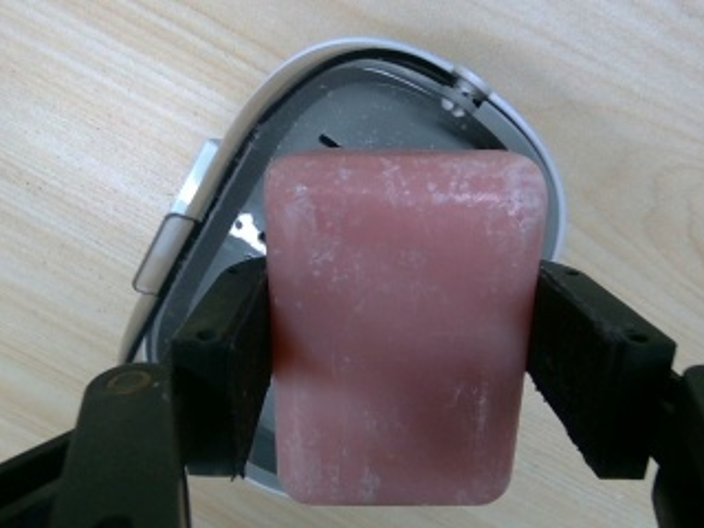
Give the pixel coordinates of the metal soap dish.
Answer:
(221, 199)

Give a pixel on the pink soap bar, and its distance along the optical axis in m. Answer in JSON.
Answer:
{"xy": [397, 331], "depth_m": 0.083}

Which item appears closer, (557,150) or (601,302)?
(601,302)

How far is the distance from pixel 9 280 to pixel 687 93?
9.72 inches

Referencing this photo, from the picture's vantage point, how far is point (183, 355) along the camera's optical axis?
2.70 inches

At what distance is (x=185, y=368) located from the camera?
0.226 ft

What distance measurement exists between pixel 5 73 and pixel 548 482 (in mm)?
251

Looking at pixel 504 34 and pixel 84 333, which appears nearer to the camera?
pixel 504 34

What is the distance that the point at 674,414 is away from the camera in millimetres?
67

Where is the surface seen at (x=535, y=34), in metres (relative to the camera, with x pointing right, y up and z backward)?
(0.057, 0.071, -0.146)

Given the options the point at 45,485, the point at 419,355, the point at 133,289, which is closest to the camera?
the point at 45,485

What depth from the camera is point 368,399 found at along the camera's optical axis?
3.37 inches

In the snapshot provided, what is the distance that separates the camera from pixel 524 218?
0.077m

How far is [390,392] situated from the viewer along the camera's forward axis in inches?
3.35

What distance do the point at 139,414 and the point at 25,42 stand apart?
0.513 feet

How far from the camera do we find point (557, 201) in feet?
0.515

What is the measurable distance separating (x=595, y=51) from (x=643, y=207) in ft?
0.175

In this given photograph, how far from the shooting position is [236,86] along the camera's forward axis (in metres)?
0.157

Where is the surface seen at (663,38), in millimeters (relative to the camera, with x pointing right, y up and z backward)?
(95, 69, -144)
